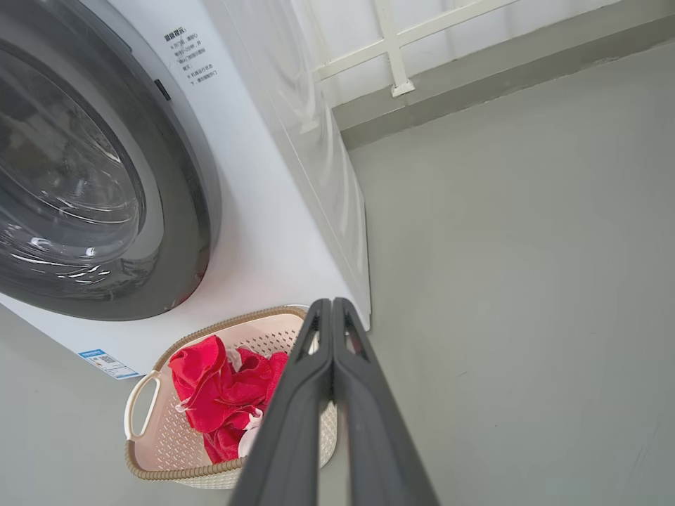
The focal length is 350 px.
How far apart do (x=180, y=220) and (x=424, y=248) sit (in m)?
0.487

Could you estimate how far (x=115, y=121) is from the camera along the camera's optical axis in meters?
0.320

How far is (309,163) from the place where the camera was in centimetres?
47.9

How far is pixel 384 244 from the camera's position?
0.769 metres

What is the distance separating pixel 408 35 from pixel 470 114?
31.6 cm

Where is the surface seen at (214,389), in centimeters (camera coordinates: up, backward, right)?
(-19.8, -49.0, -17.8)

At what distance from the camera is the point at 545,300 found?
1.757ft

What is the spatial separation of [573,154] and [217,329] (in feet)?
2.648

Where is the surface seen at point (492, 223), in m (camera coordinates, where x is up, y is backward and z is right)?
(0.059, -0.694, 0.306)

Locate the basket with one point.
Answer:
(179, 470)

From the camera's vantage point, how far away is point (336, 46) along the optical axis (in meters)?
1.121

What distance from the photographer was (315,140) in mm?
542

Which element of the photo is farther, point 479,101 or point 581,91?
point 479,101

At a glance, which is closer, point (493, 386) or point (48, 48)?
point (48, 48)

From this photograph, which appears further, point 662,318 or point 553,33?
point 553,33

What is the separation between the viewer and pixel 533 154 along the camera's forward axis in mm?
802

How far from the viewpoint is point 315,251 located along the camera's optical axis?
18.67 inches

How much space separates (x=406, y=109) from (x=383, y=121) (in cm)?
7.7
